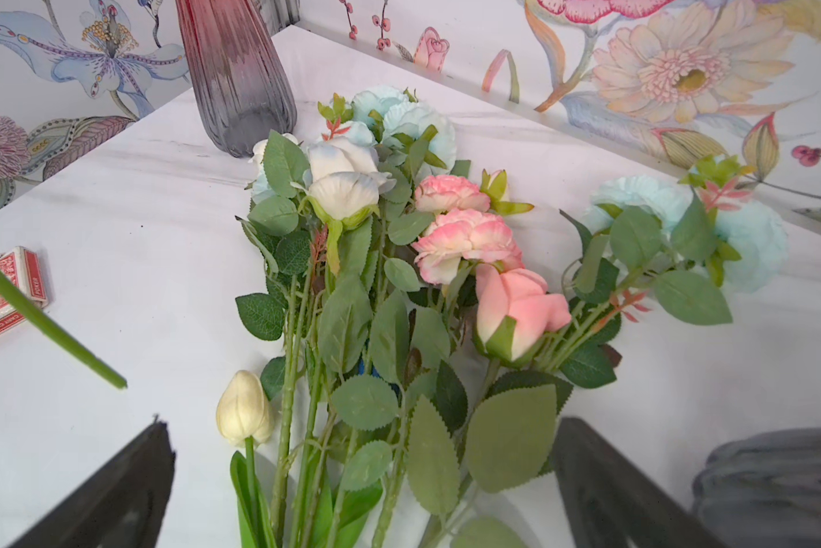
[request] Depth of the large leaf seen at (509,433) from the viewer, in millimetres? A rough figure will do. Leave out the unit.
[reply] 229
[request] the bloom seen at (694,60) broader than 200 mm
[reply] no
[request] I want to know how far the bloom seen at (694,60) is from the camera. Answer in millimetres. A rough figure will do. Leave out the unit.
[reply] 336
